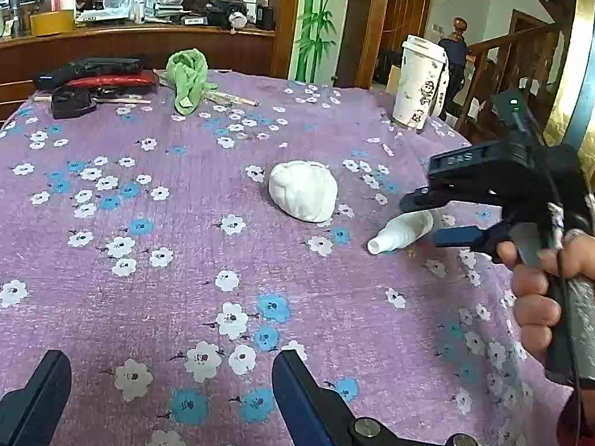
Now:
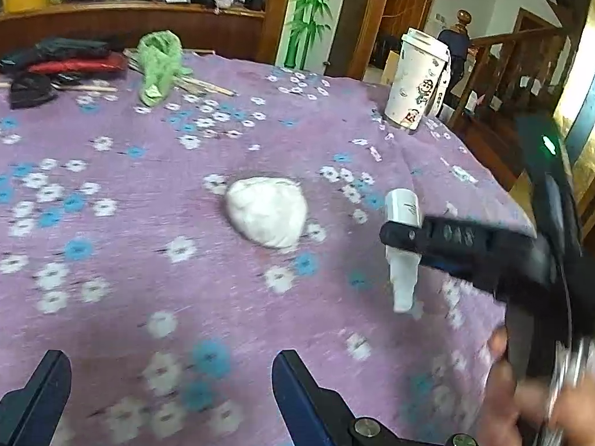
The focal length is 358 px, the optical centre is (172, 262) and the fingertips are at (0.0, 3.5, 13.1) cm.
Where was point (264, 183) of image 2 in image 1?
[300, 165]
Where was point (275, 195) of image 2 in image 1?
[310, 175]
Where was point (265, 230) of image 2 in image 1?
[304, 206]
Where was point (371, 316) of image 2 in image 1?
[401, 275]
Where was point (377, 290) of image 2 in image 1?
[403, 255]
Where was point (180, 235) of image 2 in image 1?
[230, 213]
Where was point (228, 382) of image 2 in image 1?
[288, 326]
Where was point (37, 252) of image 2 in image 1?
[103, 229]
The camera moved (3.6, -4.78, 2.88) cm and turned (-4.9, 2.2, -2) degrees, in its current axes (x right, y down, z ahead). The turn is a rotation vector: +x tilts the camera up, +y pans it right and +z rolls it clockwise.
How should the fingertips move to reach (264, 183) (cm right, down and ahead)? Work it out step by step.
Same point in image 1: (300, 165)
Lens distortion: too large to triangulate
Estimated depth ≈ 26.9 cm
Right of the camera ≈ 7.2 cm
Down from the camera ≈ -6.2 cm
From the fingertips = (right, down, depth) − fingertips = (7.2, -6.2, 26.9) − (0.0, 3.5, 13.1) = (7.2, -9.7, 13.8) cm
Would the fingertips close on that exact spot? no
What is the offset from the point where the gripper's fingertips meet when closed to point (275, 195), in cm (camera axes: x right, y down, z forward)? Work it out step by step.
Same point in image 1: (310, 175)
Lens distortion: too large to triangulate
Estimated depth ≈ 26.6 cm
Right of the camera ≈ 8.0 cm
Down from the camera ≈ -5.2 cm
From the fingertips = (right, down, depth) − fingertips = (8.0, -5.2, 26.6) − (0.0, 3.5, 13.1) = (8.0, -8.7, 13.5) cm
Would the fingertips close on that exact spot? no
